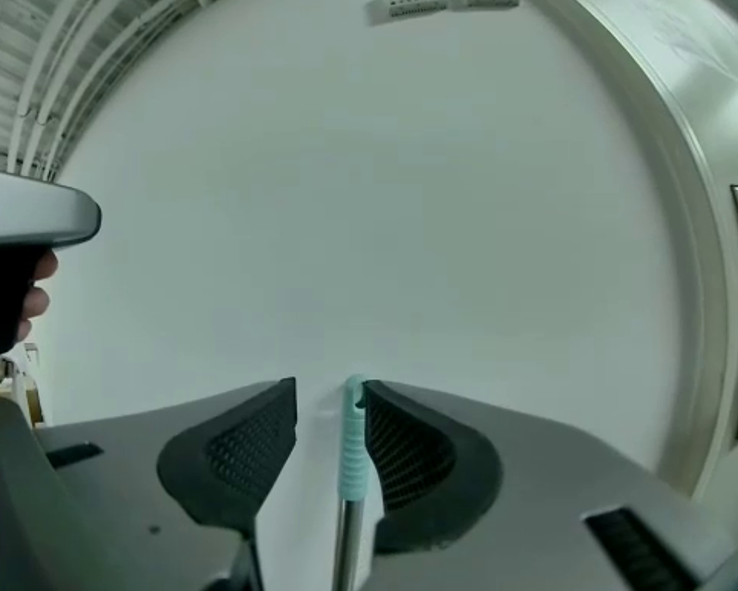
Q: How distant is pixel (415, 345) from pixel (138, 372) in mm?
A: Approximately 397mm.
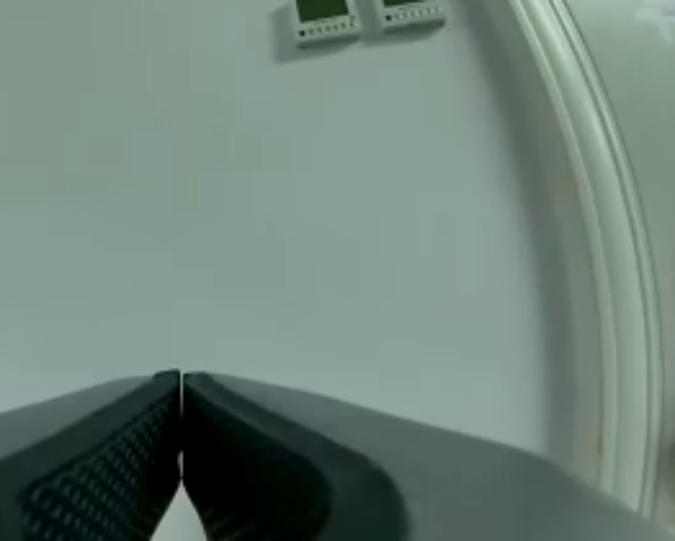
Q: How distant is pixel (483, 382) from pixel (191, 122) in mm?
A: Approximately 461mm.
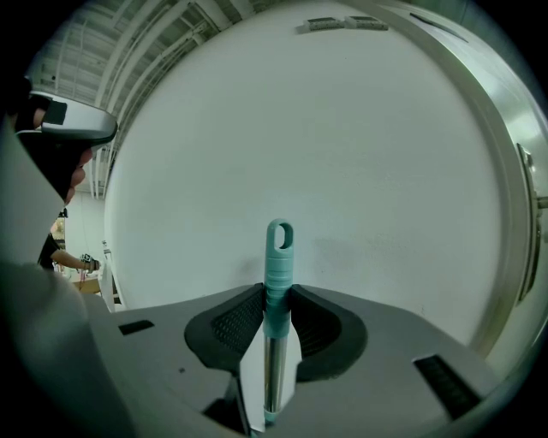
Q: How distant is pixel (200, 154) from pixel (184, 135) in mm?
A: Approximately 100mm.
